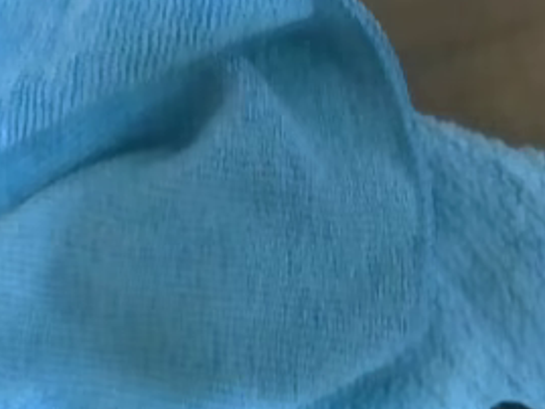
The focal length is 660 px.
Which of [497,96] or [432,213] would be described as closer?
[432,213]

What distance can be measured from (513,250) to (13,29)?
4.88 inches

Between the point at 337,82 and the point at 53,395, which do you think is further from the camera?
the point at 337,82

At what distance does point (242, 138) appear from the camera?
0.145 m

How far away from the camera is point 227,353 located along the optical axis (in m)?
0.134

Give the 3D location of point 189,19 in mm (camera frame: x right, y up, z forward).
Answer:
(-18, 40, 143)

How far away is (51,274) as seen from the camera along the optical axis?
0.439ft

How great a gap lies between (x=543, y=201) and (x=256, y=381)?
0.074 m

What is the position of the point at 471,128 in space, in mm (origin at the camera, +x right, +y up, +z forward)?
(50, 19, 178)

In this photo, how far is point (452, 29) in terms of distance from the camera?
0.184 meters

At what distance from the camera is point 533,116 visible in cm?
17.8

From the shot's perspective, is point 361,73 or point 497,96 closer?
point 361,73

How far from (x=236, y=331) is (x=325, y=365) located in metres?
0.019

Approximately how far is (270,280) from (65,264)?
4.3 cm

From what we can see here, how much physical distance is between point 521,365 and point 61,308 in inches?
3.83

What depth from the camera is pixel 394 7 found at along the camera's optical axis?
185mm

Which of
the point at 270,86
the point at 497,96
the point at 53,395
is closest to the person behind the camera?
the point at 53,395

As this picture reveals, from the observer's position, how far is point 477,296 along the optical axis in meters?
0.147

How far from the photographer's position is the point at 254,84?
0.484 ft

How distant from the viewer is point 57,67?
0.142 meters

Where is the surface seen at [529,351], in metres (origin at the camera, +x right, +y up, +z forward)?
(0.053, -0.031, 0.147)

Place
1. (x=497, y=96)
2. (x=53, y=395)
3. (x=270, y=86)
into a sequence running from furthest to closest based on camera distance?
(x=497, y=96)
(x=270, y=86)
(x=53, y=395)

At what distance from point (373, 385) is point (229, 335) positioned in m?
0.032
